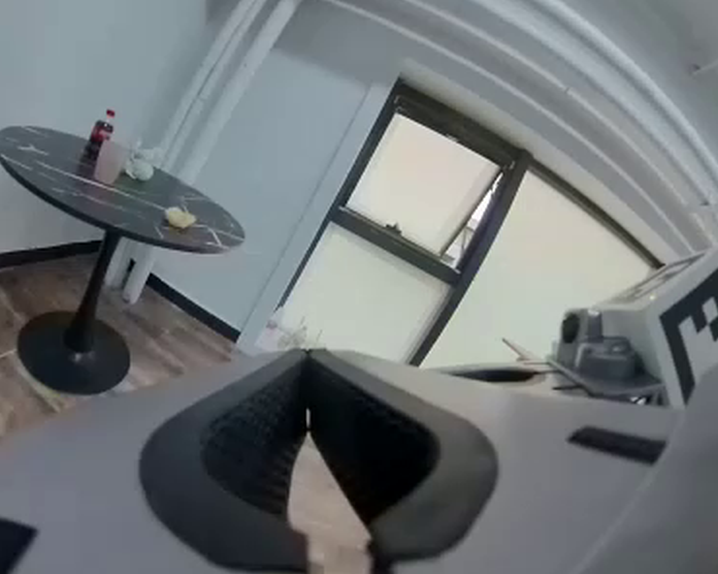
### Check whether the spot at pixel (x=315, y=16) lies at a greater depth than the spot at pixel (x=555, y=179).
No.

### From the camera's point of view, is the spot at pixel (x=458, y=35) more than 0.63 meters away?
Yes.

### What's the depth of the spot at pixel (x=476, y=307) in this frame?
1.90 meters.

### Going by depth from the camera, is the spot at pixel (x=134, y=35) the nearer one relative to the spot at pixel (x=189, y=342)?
Yes.

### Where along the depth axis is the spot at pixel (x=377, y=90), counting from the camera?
1.25 meters.

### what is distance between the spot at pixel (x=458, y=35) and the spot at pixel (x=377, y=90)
0.55 meters.

